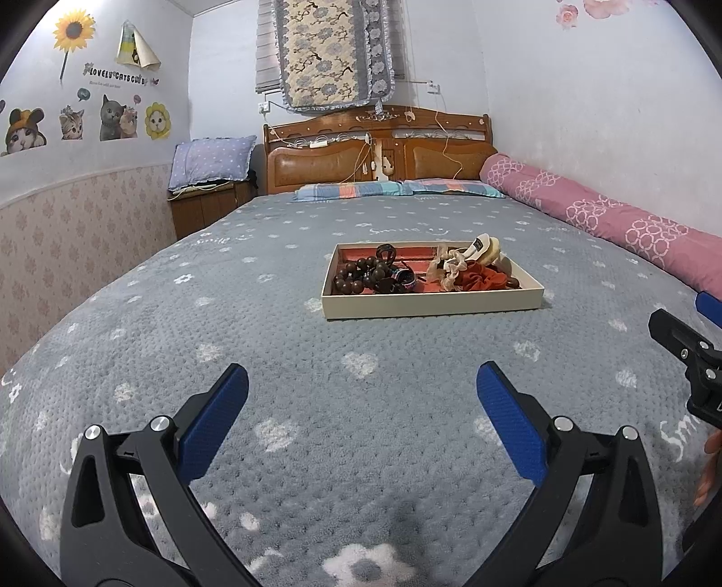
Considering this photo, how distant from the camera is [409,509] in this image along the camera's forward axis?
0.456 ft

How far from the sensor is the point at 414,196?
4.937ft

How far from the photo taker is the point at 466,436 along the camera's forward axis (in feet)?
0.64

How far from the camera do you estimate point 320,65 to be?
1.59 m

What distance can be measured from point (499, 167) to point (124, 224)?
2429 mm

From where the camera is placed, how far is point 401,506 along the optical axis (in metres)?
0.14

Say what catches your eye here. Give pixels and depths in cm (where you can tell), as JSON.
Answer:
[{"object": "shallow cream tray", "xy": [433, 306], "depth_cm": 36.3}, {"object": "bedside cabinet", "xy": [203, 208], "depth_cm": 170.2}, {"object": "rust scrunchie", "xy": [481, 276], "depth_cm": 42.8}, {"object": "brown bead bracelet", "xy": [354, 275]}, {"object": "cream clip", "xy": [482, 246], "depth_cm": 44.8}, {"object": "beige scrunchie", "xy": [445, 267], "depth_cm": 42.6}]

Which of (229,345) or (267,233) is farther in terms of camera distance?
(267,233)

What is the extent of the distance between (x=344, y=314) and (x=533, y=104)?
1843mm

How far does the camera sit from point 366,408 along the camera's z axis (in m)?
0.23

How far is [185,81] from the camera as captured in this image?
154.3 centimetres

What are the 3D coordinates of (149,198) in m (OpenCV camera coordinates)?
(-1.452, -0.613, 1.440)

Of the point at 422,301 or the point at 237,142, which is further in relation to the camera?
the point at 237,142

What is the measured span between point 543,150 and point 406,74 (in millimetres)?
1194

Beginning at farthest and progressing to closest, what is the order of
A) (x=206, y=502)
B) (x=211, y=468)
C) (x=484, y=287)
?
(x=484, y=287), (x=211, y=468), (x=206, y=502)

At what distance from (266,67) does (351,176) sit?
3.958 ft

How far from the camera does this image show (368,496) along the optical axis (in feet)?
0.50

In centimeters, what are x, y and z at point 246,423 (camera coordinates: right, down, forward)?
(-10.3, 12.2, 21.4)
